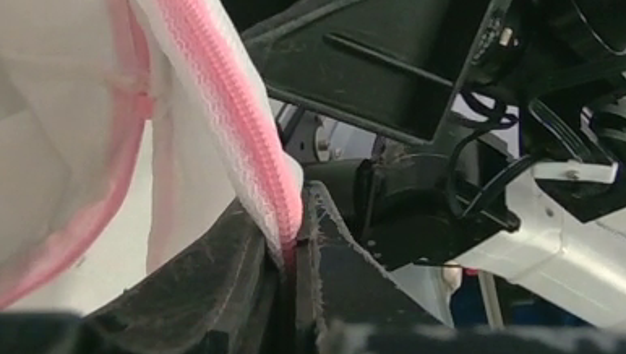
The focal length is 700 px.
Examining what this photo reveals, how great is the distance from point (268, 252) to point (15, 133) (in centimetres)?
19.2

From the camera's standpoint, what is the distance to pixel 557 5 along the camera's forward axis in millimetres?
297

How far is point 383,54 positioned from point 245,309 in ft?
0.518

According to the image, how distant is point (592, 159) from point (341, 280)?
0.274 metres

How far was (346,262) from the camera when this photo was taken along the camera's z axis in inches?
3.83

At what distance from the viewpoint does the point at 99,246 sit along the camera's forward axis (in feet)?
1.035

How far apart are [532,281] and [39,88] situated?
31.5cm

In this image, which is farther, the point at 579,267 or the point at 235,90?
the point at 579,267

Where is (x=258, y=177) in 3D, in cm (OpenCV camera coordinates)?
(-0.9, 0.0, 11.9)

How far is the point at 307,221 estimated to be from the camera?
0.115 metres

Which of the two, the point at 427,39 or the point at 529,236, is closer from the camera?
the point at 427,39

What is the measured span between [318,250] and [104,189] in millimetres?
191

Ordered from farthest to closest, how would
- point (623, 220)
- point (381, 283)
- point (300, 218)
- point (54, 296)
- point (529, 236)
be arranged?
point (529, 236) > point (623, 220) > point (54, 296) > point (300, 218) > point (381, 283)

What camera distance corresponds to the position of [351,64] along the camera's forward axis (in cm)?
22.5

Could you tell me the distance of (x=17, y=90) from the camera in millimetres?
265

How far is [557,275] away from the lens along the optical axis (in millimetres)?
438

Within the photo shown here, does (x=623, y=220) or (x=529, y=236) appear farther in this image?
(x=529, y=236)

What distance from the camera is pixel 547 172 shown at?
1.121 feet

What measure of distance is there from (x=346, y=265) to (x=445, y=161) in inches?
12.63

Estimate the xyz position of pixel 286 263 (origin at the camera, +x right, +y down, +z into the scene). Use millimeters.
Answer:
(-4, 13, 112)

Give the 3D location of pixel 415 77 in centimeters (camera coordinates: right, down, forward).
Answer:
(3.5, -3.4, 23.7)

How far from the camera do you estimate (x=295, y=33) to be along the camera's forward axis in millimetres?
211

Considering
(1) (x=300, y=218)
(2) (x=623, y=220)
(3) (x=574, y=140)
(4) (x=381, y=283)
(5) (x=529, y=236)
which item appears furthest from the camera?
(5) (x=529, y=236)
